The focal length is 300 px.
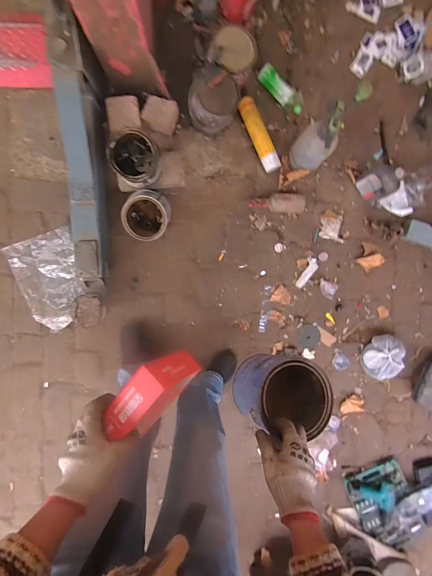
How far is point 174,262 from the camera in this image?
1199mm

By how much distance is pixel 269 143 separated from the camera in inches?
43.79

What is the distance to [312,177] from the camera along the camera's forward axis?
116.8cm

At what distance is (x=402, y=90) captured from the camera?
1.12m

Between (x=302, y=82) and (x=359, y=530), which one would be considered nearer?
(x=302, y=82)

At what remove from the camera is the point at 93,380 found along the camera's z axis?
50.58 inches

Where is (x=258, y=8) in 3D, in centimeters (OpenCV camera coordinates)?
(15.7, -101.9, 109.2)

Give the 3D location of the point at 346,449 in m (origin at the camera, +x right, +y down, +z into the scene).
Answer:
(0.564, 0.694, 1.291)

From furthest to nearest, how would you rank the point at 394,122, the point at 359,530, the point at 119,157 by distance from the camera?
1. the point at 359,530
2. the point at 394,122
3. the point at 119,157

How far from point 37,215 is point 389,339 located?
4.873ft

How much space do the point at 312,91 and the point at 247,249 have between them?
0.65 meters

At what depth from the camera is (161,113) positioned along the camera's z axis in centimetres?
104.2

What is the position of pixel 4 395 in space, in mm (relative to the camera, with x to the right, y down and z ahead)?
(-857, 436, 1215)

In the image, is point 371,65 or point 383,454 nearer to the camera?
point 371,65

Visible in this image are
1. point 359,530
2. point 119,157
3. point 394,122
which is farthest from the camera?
point 359,530

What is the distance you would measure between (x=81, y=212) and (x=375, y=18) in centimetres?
127.0

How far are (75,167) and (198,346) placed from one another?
0.79 m

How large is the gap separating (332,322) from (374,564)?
1.00 meters

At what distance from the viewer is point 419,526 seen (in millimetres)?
1326

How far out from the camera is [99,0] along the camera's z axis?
0.75 meters

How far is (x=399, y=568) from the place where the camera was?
1345mm

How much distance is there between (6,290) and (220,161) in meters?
1.00
